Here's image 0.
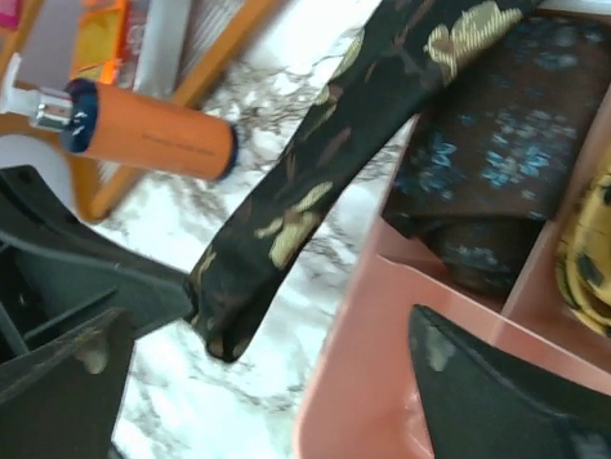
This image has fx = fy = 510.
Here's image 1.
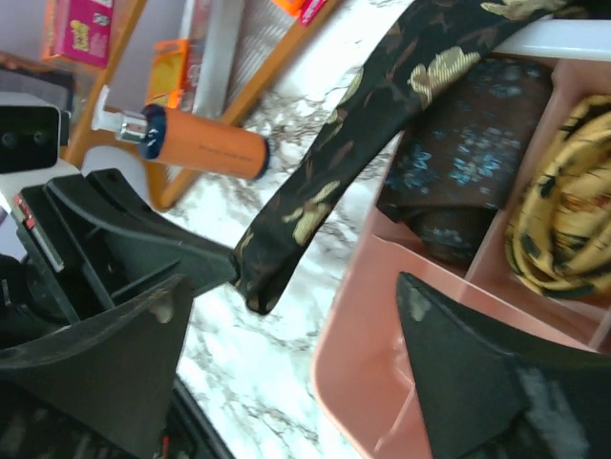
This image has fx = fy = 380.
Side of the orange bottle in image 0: left.
